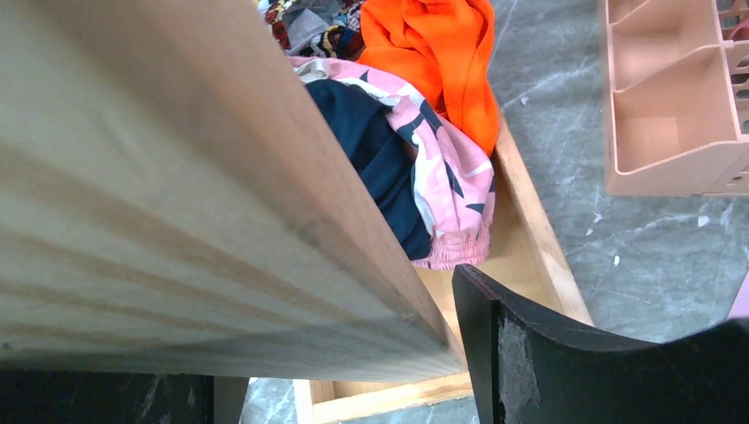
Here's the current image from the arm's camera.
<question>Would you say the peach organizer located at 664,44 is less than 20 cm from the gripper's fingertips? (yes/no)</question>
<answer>No.</answer>
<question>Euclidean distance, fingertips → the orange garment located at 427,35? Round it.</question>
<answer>26 cm.</answer>
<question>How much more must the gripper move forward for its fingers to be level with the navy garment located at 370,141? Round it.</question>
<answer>15 cm.</answer>
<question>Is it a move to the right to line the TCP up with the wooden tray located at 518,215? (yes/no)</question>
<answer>Yes.</answer>
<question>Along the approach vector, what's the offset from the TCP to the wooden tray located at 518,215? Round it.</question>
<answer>13 cm.</answer>
